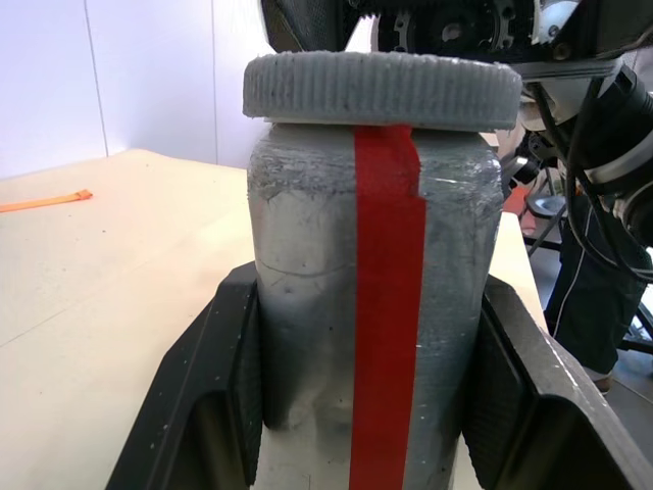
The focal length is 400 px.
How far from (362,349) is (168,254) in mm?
412

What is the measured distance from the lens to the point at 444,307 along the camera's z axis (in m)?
0.064

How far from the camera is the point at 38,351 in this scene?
0.937ft

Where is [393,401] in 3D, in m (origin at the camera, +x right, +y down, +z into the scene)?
(0.011, 0.026, 0.067)

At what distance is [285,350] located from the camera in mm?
71

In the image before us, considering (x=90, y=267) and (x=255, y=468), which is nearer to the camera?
(x=255, y=468)

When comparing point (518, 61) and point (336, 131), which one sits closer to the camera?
point (336, 131)

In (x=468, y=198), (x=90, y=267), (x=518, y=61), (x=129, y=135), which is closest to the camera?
(x=468, y=198)

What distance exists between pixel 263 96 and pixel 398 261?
0.033m

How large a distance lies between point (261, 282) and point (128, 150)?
90.0 cm

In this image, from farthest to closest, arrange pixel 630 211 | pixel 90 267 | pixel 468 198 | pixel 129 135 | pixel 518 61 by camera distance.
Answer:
pixel 129 135
pixel 90 267
pixel 630 211
pixel 518 61
pixel 468 198

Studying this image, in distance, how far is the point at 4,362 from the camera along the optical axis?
27.3 cm

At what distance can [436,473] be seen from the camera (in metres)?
0.075

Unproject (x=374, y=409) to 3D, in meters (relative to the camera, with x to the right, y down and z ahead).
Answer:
(0.008, 0.028, 0.068)

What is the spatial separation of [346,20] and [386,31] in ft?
0.059

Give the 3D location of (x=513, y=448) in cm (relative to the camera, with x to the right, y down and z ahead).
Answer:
(2.8, 3.1, 6.1)

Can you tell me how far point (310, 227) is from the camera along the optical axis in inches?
2.44

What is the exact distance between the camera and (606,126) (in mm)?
234

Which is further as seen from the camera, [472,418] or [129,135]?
[129,135]

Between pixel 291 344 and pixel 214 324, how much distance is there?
13mm

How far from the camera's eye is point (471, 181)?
0.202 ft

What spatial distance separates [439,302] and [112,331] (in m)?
0.315

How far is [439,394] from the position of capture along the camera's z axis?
0.069 meters
